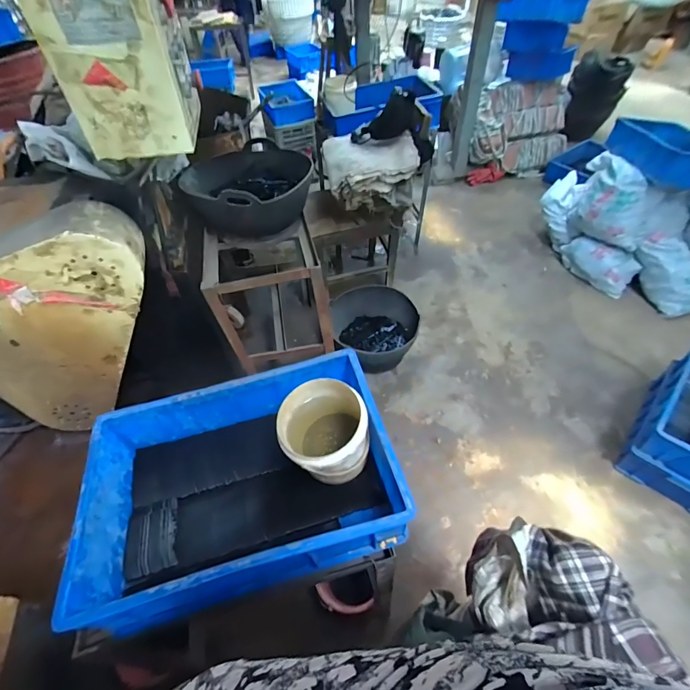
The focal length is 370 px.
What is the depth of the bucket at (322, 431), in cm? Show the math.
Edges: (324, 378), (324, 484)
Real size ≈ 19.6 cm
Size in the image = 484 - 378 = 106 px
Depth = focal length · real size / size in the image = 370 · 19.6 / 106 = 68.4 cm
